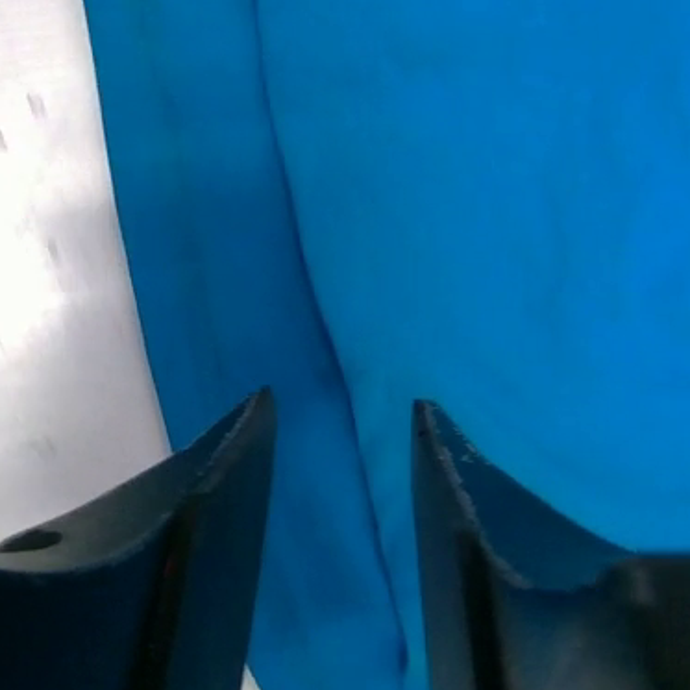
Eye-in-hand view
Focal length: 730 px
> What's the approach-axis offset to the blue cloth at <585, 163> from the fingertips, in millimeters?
110
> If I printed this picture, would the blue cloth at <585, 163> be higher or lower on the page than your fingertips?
higher
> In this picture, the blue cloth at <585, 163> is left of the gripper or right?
right
